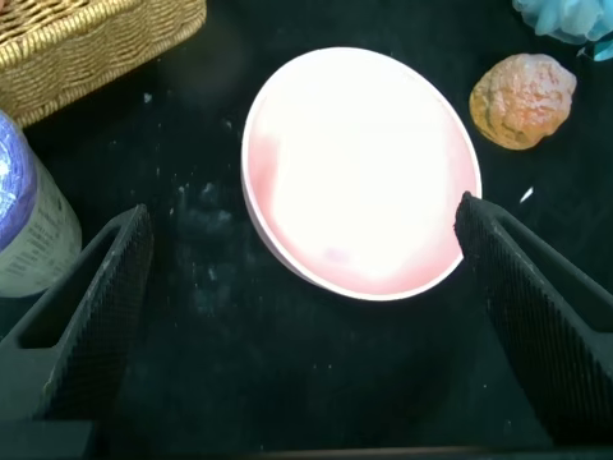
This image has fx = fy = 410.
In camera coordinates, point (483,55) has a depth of 393 millimetres.
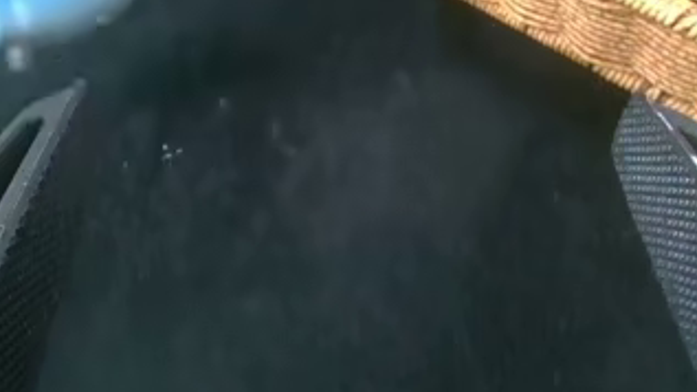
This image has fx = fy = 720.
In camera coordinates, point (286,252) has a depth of 315 millimetres.
